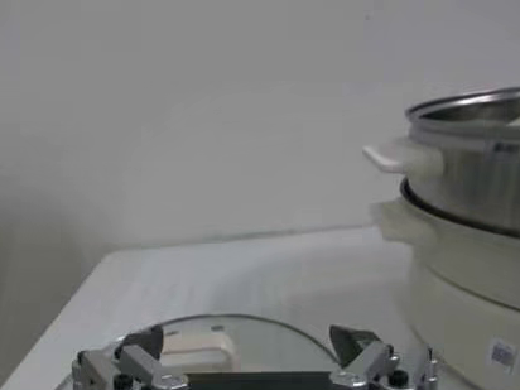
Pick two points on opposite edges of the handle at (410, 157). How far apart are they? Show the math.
Real span ≈ 6.2 cm
Endpoints: (366, 157), (442, 157)
Span in pixels = 442 - 366 = 76 px
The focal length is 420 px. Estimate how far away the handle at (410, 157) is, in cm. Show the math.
Distance from the camera = focal length × real span / span in pixels = 420 × 6.2 / 76 = 34.3 cm
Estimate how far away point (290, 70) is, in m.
0.635
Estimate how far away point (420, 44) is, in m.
0.611
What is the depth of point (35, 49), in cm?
64.4
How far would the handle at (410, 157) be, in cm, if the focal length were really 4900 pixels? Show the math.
Distance from the camera = focal length × real span / span in pixels = 4900 × 6.2 / 76 = 399.7 cm
